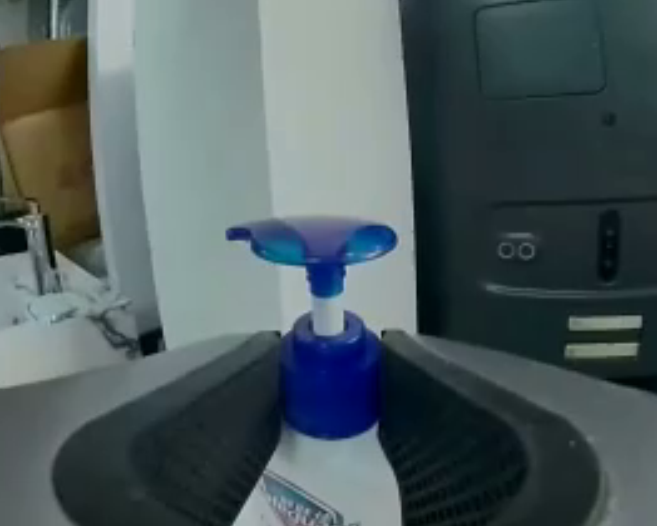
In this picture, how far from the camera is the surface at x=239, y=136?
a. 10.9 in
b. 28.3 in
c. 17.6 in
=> a
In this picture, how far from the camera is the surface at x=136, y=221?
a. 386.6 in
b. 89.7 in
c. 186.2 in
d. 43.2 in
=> d
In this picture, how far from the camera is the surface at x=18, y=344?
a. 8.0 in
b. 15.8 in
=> b
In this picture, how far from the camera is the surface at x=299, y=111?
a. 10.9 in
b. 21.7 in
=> a
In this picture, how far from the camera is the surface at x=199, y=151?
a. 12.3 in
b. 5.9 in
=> a
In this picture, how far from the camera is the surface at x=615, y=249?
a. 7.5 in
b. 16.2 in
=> b
